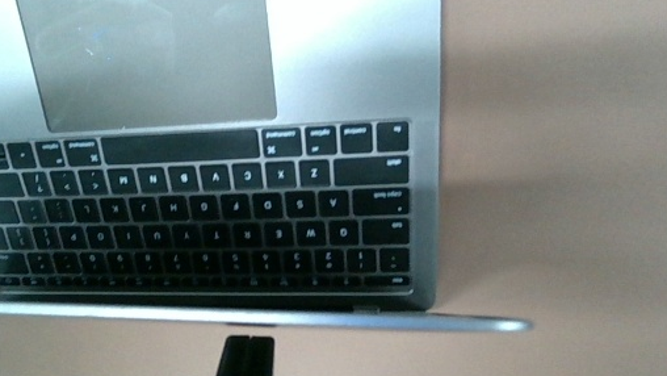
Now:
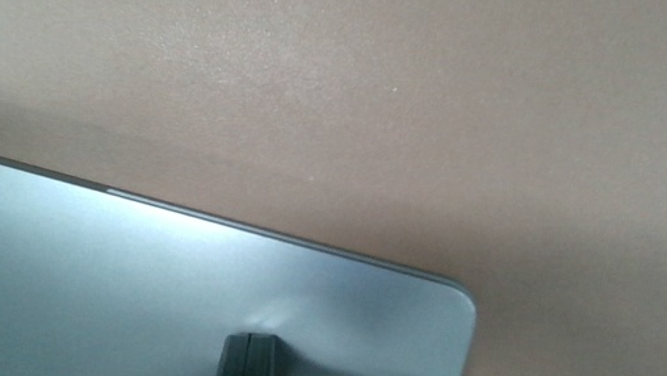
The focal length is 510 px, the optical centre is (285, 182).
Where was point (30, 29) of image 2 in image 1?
out of view
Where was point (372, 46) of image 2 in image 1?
out of view
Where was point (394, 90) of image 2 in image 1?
out of view
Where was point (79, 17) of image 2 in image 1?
out of view
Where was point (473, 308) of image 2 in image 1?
out of view
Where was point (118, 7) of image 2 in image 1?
out of view
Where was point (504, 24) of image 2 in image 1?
out of view
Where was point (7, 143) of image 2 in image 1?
out of view
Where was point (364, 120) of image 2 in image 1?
out of view
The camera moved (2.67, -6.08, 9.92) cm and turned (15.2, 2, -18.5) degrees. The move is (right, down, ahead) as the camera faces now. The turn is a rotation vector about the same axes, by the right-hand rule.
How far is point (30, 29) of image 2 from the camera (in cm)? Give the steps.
In image 1: out of view, so can't triangulate
Depth ≈ 18.3 cm
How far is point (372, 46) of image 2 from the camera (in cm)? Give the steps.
In image 1: out of view, so can't triangulate
Depth ≈ 16.4 cm
